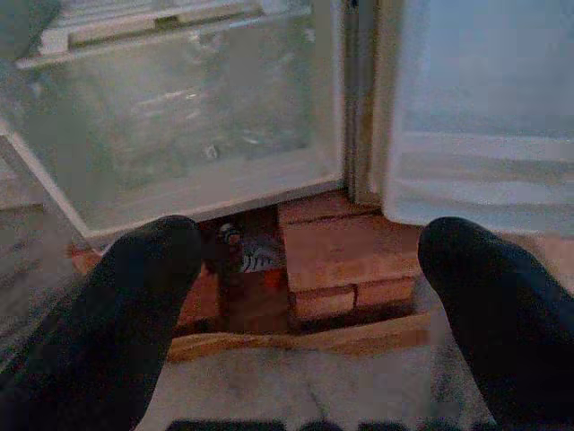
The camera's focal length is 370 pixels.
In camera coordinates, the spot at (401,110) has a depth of 14.0 inches.
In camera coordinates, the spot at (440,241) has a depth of 3.7 inches.
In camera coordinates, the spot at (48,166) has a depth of 18.4 inches.
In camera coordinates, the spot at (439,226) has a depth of 3.8 inches.
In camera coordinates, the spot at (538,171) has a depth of 14.5 inches.
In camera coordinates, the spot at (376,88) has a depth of 15.4 inches.
